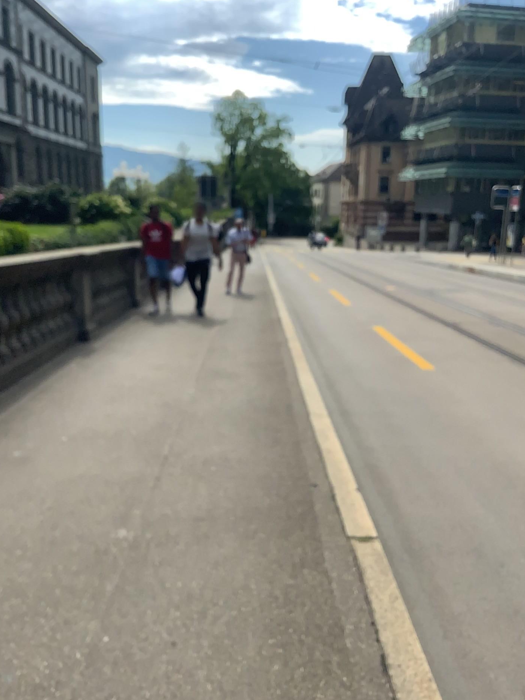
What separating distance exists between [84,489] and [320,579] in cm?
135

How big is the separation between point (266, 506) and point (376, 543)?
0.56 meters

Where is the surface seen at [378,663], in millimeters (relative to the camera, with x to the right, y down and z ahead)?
(383, 1033, 2016)

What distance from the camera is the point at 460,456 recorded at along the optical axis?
403 cm

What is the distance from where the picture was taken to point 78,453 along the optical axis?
3.57 meters

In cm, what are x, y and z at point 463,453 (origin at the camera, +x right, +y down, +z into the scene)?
(134, 69, 408)

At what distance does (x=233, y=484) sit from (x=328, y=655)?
1314 millimetres

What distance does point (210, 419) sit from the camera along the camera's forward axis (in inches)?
167

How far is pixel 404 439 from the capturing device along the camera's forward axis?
4.26 meters

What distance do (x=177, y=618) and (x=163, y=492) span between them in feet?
3.30

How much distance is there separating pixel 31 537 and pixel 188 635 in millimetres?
971

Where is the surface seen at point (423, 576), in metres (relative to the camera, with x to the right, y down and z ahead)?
(0.70, 0.98, 2.64)

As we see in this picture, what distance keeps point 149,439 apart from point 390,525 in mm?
1585

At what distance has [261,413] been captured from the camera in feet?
14.5

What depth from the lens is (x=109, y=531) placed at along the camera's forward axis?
2.74 metres

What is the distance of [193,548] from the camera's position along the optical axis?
8.61 ft

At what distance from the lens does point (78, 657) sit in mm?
1985

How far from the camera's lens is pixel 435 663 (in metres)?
2.13
